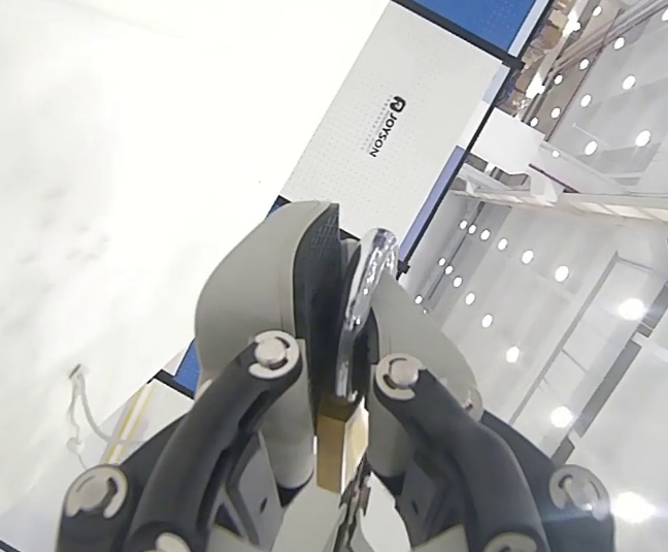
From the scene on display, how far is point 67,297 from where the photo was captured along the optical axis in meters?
0.255

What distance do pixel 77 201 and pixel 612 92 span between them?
10253 millimetres

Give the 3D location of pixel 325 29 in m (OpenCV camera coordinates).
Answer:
(-0.008, -0.219, 0.427)

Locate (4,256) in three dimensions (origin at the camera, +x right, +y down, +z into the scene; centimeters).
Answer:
(-12.4, -0.7, 18.5)

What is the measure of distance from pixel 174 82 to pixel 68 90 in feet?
0.236

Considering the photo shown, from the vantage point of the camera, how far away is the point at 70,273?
0.799 feet

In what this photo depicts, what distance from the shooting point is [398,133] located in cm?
322.5

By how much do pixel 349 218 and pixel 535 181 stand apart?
651.5cm

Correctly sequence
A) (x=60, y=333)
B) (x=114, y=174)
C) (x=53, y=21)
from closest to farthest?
(x=53, y=21)
(x=114, y=174)
(x=60, y=333)

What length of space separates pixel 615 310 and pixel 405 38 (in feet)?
22.416

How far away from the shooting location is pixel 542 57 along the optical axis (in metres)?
9.189

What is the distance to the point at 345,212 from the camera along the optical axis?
3.382m

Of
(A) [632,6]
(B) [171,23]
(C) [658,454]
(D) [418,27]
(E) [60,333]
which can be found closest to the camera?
(B) [171,23]

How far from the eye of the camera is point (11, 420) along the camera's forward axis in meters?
0.280

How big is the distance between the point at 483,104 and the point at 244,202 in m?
3.001

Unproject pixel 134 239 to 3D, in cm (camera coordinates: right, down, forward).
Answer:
(-11.9, -2.2, 29.5)

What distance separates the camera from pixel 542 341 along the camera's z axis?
9020 millimetres

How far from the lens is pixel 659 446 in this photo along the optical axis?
695.6 cm

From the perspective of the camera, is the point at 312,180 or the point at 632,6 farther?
the point at 632,6

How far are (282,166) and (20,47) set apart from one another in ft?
1.616

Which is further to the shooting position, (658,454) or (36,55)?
(658,454)

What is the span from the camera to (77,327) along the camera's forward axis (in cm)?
29.1

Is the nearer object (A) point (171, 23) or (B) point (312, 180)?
(A) point (171, 23)
